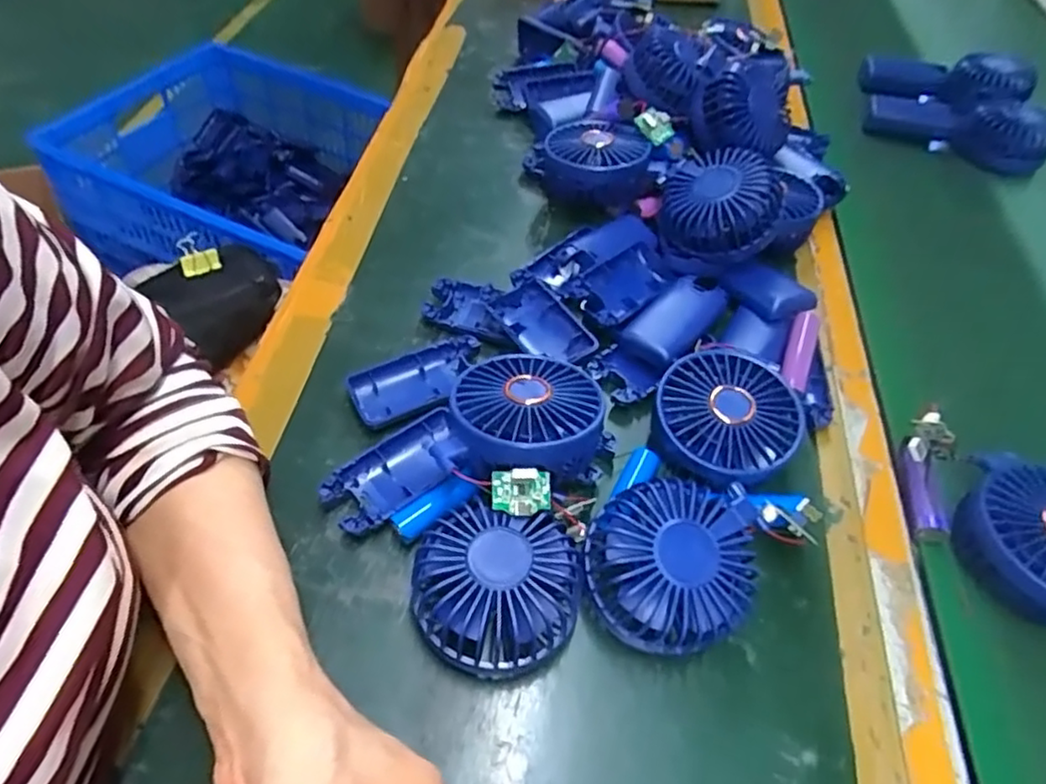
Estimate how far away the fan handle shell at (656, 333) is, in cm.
47.0
